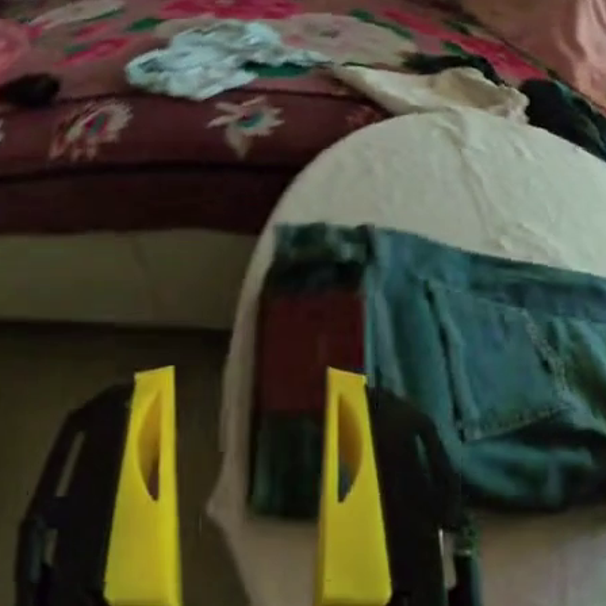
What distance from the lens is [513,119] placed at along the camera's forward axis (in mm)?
834

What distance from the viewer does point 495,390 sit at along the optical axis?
1.096 ft

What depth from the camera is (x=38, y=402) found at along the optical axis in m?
1.13

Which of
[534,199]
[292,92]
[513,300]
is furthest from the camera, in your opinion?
[292,92]

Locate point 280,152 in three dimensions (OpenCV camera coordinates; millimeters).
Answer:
(-35, -282, 689)

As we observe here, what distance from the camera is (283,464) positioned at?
274mm

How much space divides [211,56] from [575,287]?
0.95 meters

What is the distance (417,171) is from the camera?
22.59 inches

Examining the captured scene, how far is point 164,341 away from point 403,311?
3.837 ft

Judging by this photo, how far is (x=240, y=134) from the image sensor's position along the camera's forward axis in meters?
0.70

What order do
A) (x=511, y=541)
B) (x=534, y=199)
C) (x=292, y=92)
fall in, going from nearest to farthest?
(x=511, y=541), (x=534, y=199), (x=292, y=92)

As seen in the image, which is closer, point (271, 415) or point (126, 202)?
point (271, 415)

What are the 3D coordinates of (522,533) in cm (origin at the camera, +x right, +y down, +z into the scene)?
(21.8, 20.3, 28.5)

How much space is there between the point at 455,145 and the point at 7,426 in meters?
1.57

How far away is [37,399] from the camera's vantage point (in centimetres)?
113.0

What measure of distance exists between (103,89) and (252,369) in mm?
861

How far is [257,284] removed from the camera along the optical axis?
39.3cm

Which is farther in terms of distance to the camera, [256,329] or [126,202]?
[126,202]

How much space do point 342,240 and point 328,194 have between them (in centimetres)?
17.1

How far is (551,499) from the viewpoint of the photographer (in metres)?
0.28

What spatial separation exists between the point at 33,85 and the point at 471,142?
101.6 cm

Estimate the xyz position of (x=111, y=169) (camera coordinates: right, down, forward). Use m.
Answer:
(-0.350, -0.267, 0.649)

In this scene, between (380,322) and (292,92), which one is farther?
(292,92)
